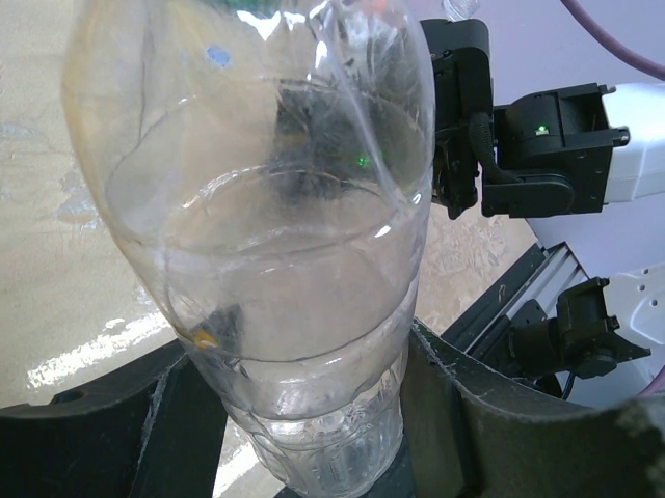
<question>Looking at this photo, is the spot at pixel 314,330 or the spot at pixel 513,369 farther from where the picture was taken?</question>
<answer>Probably the spot at pixel 513,369.</answer>
<question>how much further back is the spot at pixel 24,171 compared to the spot at pixel 357,381</question>
<answer>Close to 22.1 cm.</answer>
<question>What's the depth to the spot at pixel 593,139?</question>
<answer>Roughly 23.7 cm.</answer>
<question>Estimate depth: the spot at pixel 77,360.</question>
<answer>It's about 27.4 cm away.</answer>
<question>How much distance separates the camera from the spot at pixel 564,211?</question>
<answer>25.8 cm or so.</answer>
<question>What is the Euclidean distance between the spot at pixel 24,171 and the spot at pixel 593,139?</question>
<answer>approx 39.5 cm</answer>
<question>How far do you reckon the spot at pixel 357,381 is from the spot at pixel 513,369?</question>
<answer>47.4 cm</answer>
